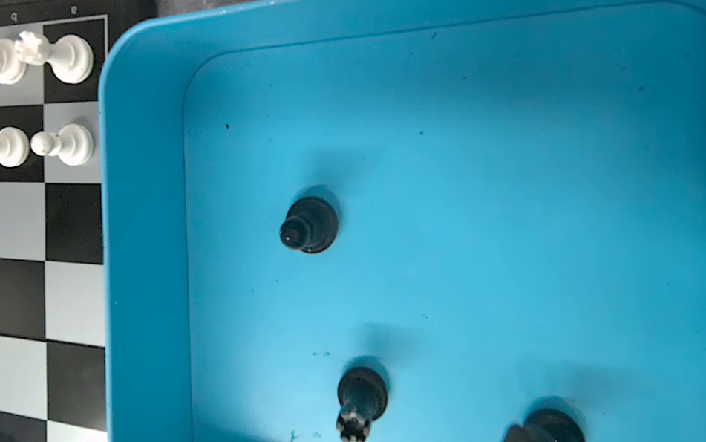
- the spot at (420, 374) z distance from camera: 0.190 m
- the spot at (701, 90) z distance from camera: 0.167 m
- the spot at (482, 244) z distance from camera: 0.181 m
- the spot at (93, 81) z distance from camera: 0.183 m
